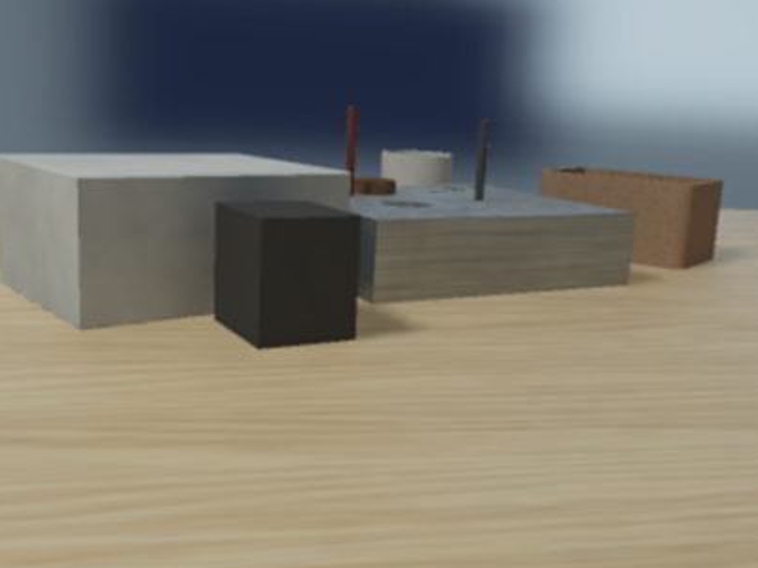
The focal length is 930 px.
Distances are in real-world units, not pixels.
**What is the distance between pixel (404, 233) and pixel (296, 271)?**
about 9.9 cm

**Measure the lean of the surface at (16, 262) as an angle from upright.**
about 0 deg

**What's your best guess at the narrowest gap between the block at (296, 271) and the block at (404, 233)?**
about 3.9 cm

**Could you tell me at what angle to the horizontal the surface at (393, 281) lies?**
about 90 deg

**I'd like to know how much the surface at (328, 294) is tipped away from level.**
about 90 deg

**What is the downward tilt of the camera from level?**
about 12 deg

